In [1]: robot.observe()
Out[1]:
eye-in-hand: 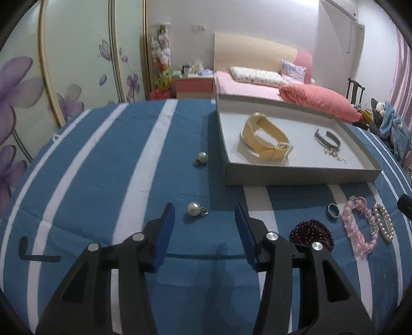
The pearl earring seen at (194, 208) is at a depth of 14.2cm.
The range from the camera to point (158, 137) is 23.7cm.
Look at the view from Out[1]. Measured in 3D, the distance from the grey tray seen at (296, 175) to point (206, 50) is 212.4cm.
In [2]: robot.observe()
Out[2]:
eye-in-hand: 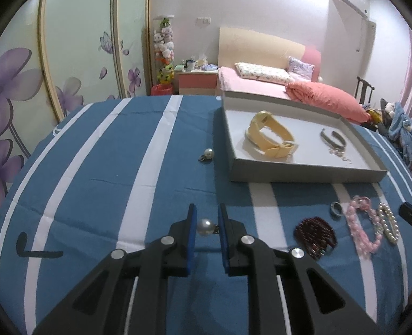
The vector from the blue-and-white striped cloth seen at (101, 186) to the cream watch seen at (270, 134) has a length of 26.0cm.
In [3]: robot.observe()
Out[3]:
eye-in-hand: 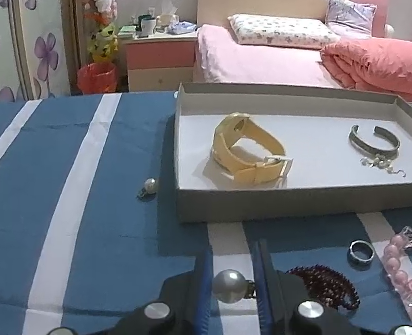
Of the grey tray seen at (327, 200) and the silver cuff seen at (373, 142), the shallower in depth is the grey tray.
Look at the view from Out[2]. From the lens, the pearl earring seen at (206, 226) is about 10.9cm away.
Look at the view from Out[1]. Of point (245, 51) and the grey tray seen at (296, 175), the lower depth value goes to the grey tray seen at (296, 175).
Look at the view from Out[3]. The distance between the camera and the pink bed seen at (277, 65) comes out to 147.3cm.
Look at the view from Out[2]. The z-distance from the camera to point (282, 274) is 5.9cm.
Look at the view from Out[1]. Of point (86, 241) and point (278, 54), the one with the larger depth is point (278, 54).
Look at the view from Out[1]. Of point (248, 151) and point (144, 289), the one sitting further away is point (248, 151).
